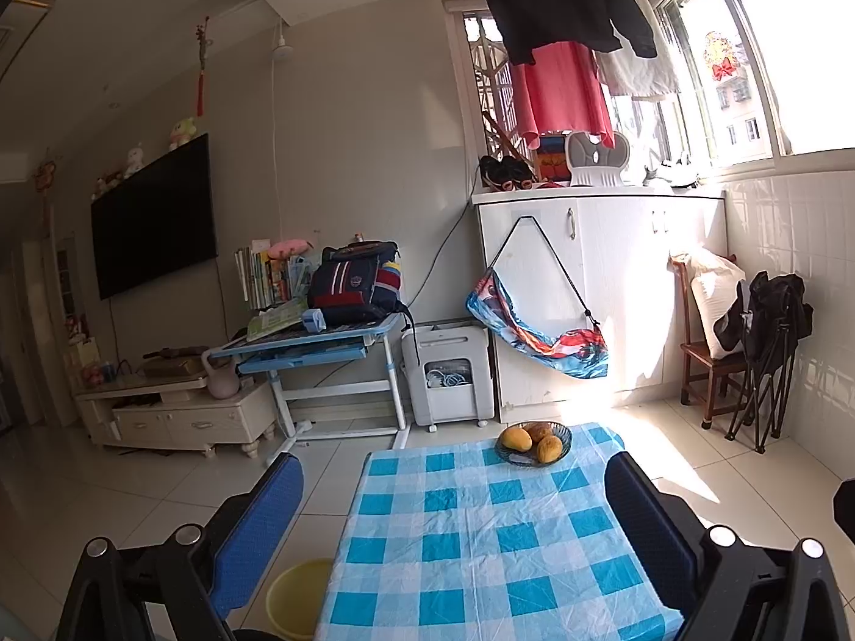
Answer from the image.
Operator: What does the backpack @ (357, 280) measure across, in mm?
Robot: 354 millimetres
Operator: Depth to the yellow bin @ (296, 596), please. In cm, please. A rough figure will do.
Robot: 63 centimetres
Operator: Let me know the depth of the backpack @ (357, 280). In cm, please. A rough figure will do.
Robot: 131 centimetres
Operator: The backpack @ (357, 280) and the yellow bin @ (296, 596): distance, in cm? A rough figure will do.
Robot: 103 centimetres
